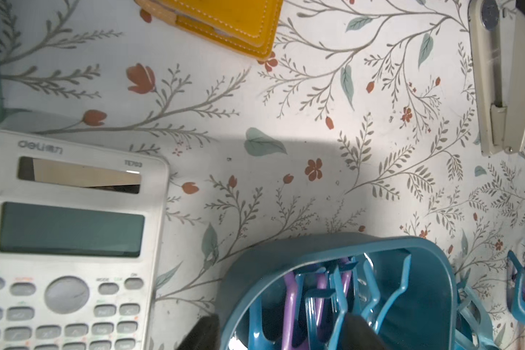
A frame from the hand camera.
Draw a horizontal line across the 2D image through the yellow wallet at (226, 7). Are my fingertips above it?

no

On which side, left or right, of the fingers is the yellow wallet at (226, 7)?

left

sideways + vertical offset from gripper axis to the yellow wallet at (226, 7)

left: 2.9 centimeters, up: 11.2 centimeters

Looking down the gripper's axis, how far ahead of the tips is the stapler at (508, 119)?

about 18.3 centimeters

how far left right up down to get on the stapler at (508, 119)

right: 23.0 centimeters, up: 3.8 centimeters

